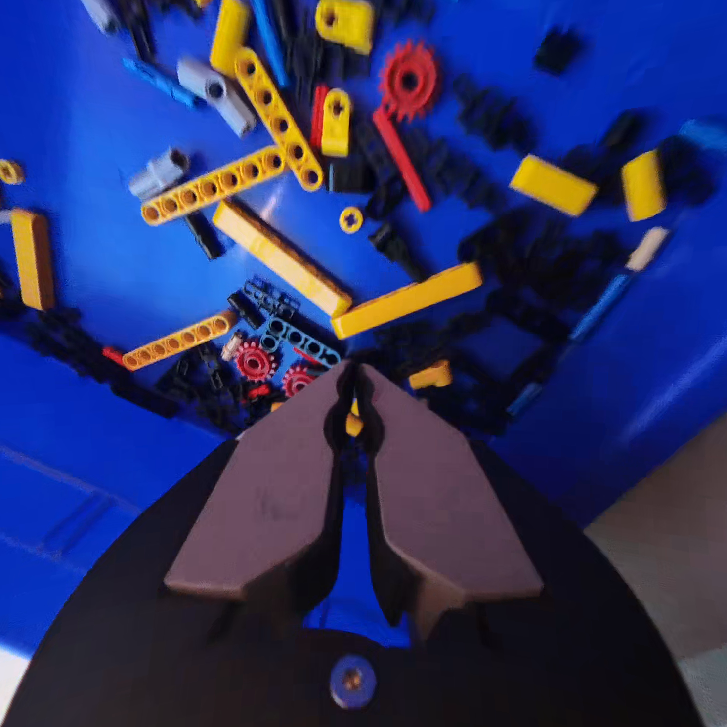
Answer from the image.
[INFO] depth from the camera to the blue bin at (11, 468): 14.0 cm
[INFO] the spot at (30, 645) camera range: 10.5 cm
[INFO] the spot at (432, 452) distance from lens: 9.0 cm
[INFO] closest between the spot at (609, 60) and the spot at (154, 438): the spot at (609, 60)
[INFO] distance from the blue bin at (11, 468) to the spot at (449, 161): 18.4 cm
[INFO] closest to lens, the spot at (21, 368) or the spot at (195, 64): the spot at (195, 64)
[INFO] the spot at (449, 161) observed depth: 12.8 cm
